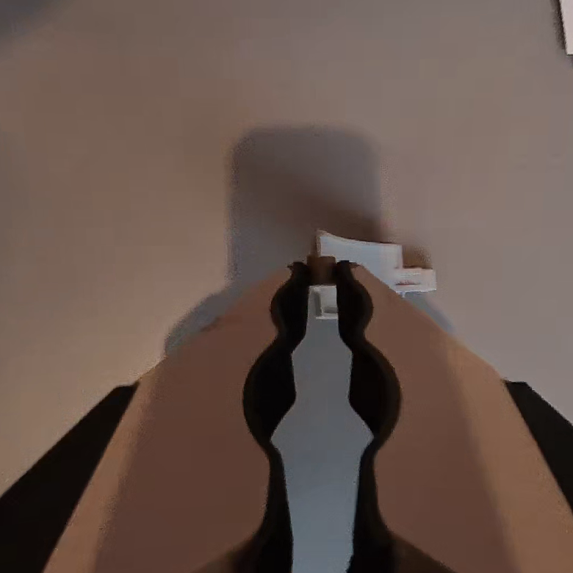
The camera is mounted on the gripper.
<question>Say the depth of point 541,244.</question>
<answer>21 cm.</answer>
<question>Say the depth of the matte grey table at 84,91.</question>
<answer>20 cm.</answer>
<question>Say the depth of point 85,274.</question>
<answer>20 cm.</answer>
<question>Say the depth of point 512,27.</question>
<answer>21 cm.</answer>
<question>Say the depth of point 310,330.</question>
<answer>20 cm.</answer>
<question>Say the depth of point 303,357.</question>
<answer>20 cm.</answer>
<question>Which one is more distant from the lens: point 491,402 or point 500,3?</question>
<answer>Point 500,3.</answer>
